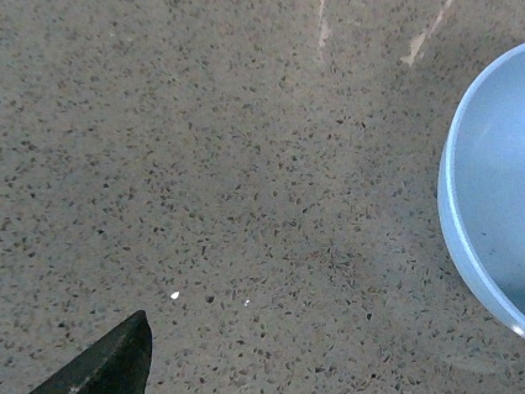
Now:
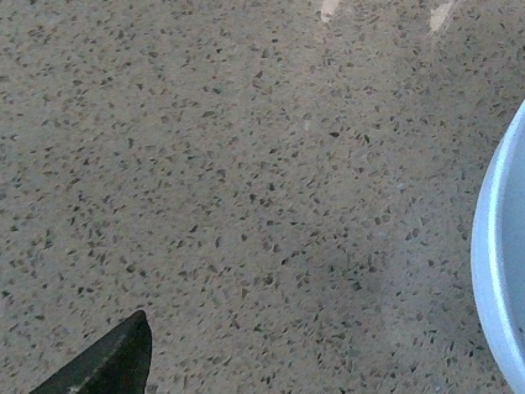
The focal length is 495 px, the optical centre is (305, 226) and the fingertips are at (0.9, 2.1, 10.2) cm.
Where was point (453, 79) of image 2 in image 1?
[426, 83]
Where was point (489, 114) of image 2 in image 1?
[452, 108]
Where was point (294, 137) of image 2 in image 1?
[310, 123]
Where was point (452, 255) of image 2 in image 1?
[426, 208]
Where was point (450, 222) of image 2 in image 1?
[424, 185]
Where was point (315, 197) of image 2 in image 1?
[326, 165]
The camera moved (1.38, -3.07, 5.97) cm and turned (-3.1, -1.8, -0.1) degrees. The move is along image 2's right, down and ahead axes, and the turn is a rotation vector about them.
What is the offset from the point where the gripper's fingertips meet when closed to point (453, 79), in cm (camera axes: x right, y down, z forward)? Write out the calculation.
Same point in image 1: (426, 83)
Lens distortion: small
Without the rotation = (426, 83) rotated by (3.1, 1.8, 0.1) degrees = (445, 52)
Shift in y = 52 − 79 = -27 px
Pixels from centre = 52 − 226 = -174 px
Depth = (focal length × move down − pixels from centre × move ahead) ÷ shift = (495 × (-3.07) − (-174) × 5.97) ÷ (-27) = (-1519.65 − (-1038.78)) ÷ (-27) = -480.87 ÷ (-27) = 17.8 cm
Right of the camera = (x − centre x) × depth ÷ focal length = (453 − 305) × 17.8 ÷ 495 = 5.3 cm
Down from the camera = (y − centre y) × depth ÷ focal length = (79 − 226) × 17.8 ÷ 495 = -5.3 cm
Offset = (right, down, depth) − fingertips = (5.3, -5.3, 17.8) − (0.9, 2.1, 10.2) = (4.4, -7.4, 7.6) cm
Would closing now pinch that exact spot? no
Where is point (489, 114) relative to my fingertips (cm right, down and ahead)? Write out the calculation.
Same point in image 1: (452, 108)
Lens distortion: small
Without the rotation = (452, 108) rotated by (3.1, 1.8, 0.1) degrees = (472, 78)
Shift in y = 78 − 114 = -36 px
Pixels from centre = 78 − 226 = -148 px
Depth = (focal length × move down − pixels from centre × move ahead) ÷ shift = (495 × (-3.07) − (-148) × 5.97) ÷ (-36) = (-1519.65 − (-883.56)) ÷ (-36) = -636.09 ÷ (-36) = 17.7 cm
Right of the camera = (x − centre x) × depth ÷ focal length = (489 − 305) × 17.7 ÷ 495 = 6.6 cm
Down from the camera = (y − centre y) × depth ÷ focal length = (114 − 226) × 17.7 ÷ 495 = -4.0 cm
Offset = (right, down, depth) − fingertips = (6.6, -4.0, 17.7) − (0.9, 2.1, 10.2) = (5.7, -6.1, 7.5) cm
Would closing now pinch that exact spot? no
